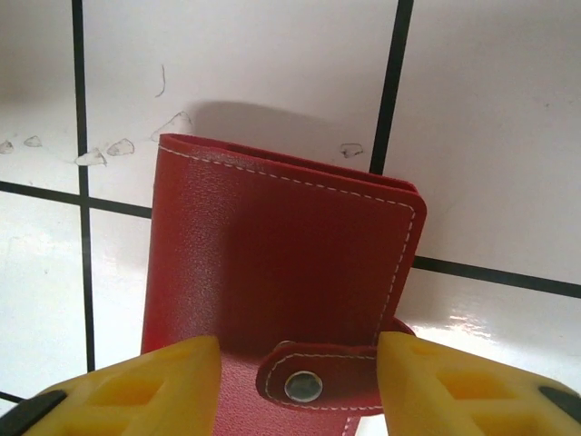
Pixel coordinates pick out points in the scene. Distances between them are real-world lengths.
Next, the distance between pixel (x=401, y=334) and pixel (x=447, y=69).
2.7 in

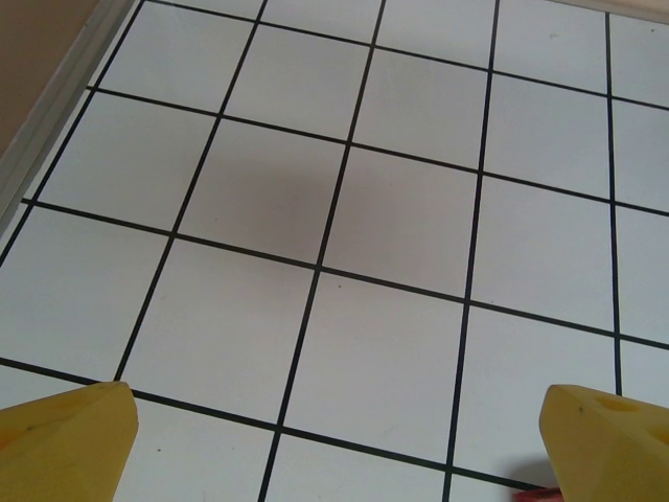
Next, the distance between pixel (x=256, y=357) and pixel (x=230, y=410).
1.3 in

